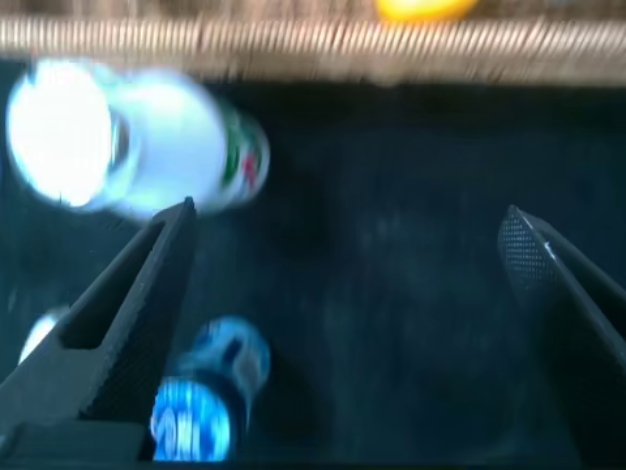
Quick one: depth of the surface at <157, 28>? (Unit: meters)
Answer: 0.172 meters
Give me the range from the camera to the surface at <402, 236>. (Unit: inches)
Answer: 9.4 inches
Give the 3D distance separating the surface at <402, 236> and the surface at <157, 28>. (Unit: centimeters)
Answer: 15.7 centimeters
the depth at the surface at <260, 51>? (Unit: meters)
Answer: 0.173 meters
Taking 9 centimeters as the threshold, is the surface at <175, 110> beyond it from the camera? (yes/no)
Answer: yes
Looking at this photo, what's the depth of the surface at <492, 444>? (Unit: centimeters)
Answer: 25.2 centimeters
